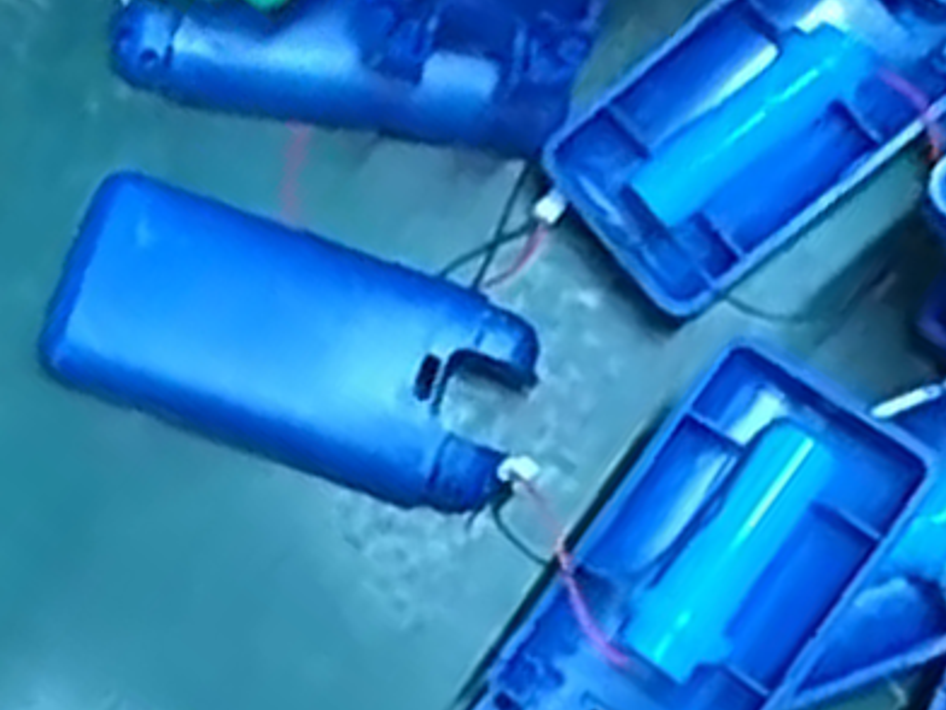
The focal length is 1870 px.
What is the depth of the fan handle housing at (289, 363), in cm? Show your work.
Opposite edges: (52, 302), (523, 466)
True size: about 9.9 cm
Apparent size = sqrt((523 - 52)^2 + (466 - 302)^2) = 499 px
Distance = focal length * true size / apparent size = 1870 * 9.9 / 499 = 37.1 cm
